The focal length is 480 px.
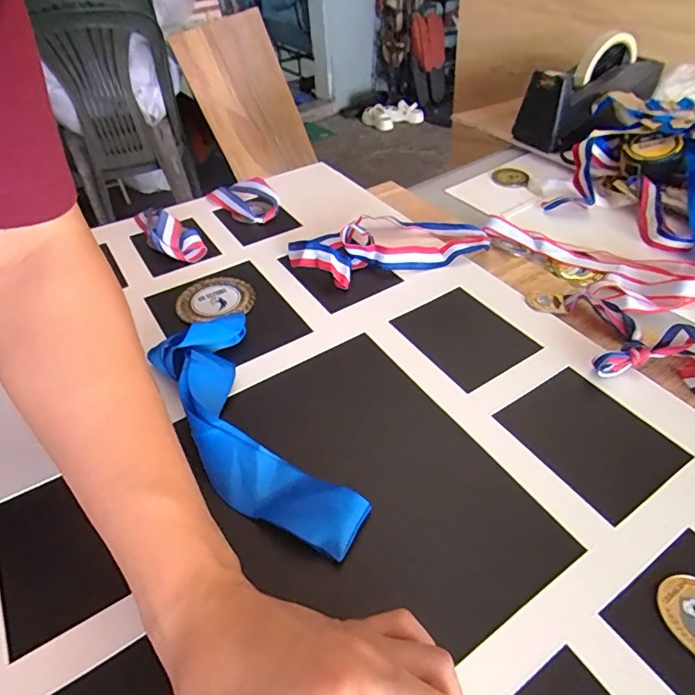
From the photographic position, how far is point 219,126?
1705 millimetres

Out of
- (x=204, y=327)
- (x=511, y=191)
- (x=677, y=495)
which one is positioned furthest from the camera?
(x=511, y=191)

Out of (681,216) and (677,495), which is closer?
(677,495)

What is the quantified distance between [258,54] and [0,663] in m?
2.03

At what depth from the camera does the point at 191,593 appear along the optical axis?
0.23 metres

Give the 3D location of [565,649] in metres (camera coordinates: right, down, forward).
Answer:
(0.117, 0.163, 0.258)

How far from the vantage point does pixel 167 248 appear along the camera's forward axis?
52.1 centimetres

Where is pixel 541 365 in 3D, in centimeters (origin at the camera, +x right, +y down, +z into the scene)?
(16.2, 1.5, 40.2)

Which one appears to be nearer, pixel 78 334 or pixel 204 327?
pixel 78 334

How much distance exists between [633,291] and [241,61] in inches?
70.42

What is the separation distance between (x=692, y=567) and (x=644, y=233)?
405 mm

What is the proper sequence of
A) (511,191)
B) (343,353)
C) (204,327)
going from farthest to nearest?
(511,191), (343,353), (204,327)

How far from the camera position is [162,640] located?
0.737 ft

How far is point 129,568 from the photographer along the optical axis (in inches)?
9.51

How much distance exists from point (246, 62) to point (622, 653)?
204.2 centimetres

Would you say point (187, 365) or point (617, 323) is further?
point (617, 323)

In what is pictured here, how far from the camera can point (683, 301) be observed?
1.512 ft

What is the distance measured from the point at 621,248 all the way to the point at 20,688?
24.29 inches

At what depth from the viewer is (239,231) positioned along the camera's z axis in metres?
0.58

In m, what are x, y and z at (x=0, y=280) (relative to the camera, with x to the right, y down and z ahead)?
(-0.196, -0.038, 0.276)

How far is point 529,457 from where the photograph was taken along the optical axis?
34.2cm

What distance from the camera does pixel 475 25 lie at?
856 millimetres

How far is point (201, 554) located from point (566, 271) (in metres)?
0.45
